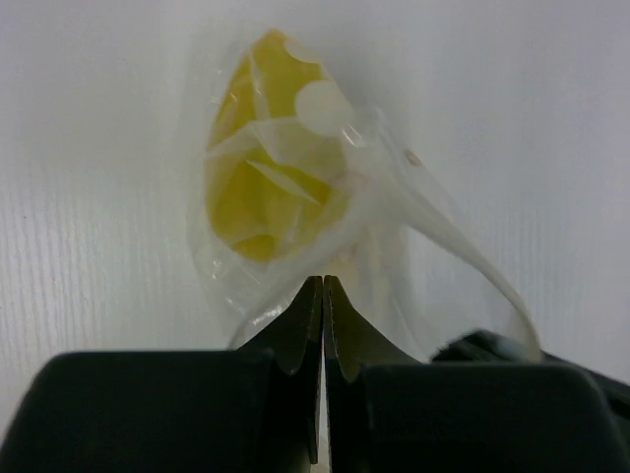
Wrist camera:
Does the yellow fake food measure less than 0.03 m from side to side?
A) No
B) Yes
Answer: A
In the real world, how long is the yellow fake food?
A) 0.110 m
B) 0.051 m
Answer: A
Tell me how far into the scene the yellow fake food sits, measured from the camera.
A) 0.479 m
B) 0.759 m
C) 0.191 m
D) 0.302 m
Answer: C
